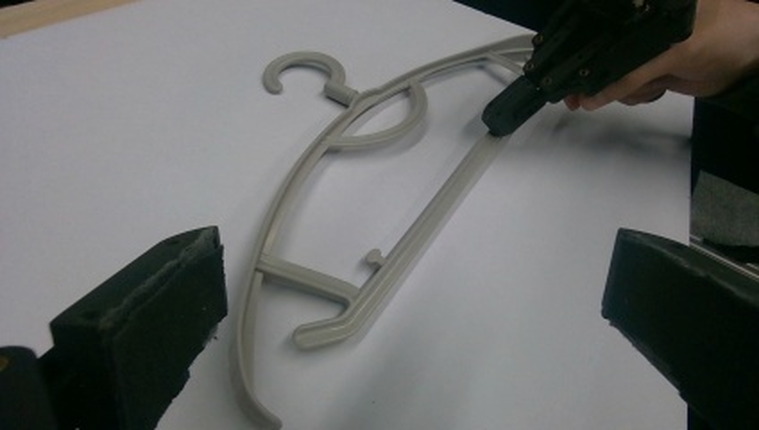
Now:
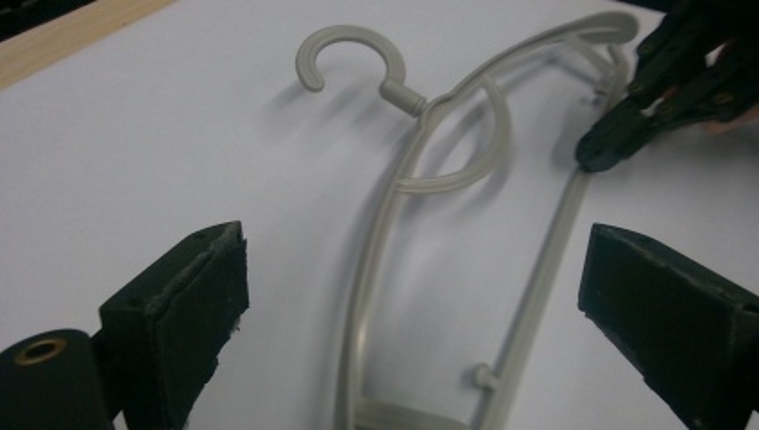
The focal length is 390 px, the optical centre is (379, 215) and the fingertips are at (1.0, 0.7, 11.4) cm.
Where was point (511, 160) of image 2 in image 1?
[426, 129]
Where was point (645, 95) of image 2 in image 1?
[536, 73]
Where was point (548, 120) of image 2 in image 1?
[466, 106]
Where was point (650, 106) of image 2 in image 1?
[540, 83]
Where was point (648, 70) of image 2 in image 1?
[539, 55]
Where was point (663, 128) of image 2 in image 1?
[548, 97]
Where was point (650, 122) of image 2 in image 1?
[539, 92]
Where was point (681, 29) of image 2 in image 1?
[562, 26]
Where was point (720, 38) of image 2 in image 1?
[592, 36]
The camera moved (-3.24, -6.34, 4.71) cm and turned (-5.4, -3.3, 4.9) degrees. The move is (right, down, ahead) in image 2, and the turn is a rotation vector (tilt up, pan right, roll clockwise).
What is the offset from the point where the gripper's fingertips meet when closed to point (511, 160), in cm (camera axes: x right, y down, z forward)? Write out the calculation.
Same point in image 1: (426, 129)
Lens distortion: small
With the camera's turn undone = (426, 129) rotated by (5.4, 3.3, -4.9) degrees = (441, 84)
Shift in y = 84 - 160 = -76 px
Pixels from centre = 84 - 215 = -131 px
Depth = (focal length * move down - pixels from centre * move ahead) / shift = (390 * (-6.34) - (-131) * 4.71) / (-76) = (-2472.6 - (-617.01)) / (-76) = -1855.59 / (-76) = 24.4 cm
Right of the camera = (x - centre x) * depth / focal length = (511 - 379) * 24.4 / 390 = 8.3 cm
Down from the camera = (y - centre y) * depth / focal length = (160 - 215) * 24.4 / 390 = -3.4 cm
Offset = (right, down, depth) - fingertips = (8.3, -3.4, 24.4) - (1.0, 0.7, 11.4) = (7.3, -4.1, 13.0) cm
Between the fingers? no
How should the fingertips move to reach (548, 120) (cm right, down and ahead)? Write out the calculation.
Same point in image 1: (466, 106)
Lens distortion: small
With the camera's turn undone = (466, 106) rotated by (5.4, 3.3, -4.9) degrees = (481, 55)
Shift in x = 481 - 548 = -67 px
Pixels from centre = 481 - 379 = 102 px
Depth = (focal length * move right - pixels from centre * move ahead) / shift = (390 * (-3.24) - 102 * 4.71) / (-67) = (-1263.6 - 480.42) / (-67) = -1744.02 / (-67) = 26.0 cm
Right of the camera = (x - centre x) * depth / focal length = (548 - 379) * 26.0 / 390 = 11.3 cm
Down from the camera = (y - centre y) * depth / focal length = (120 - 215) * 26.0 / 390 = -6.3 cm
Offset = (right, down, depth) - fingertips = (11.3, -6.3, 26.0) - (1.0, 0.7, 11.4) = (10.3, -7.0, 14.6) cm
Between the fingers? no
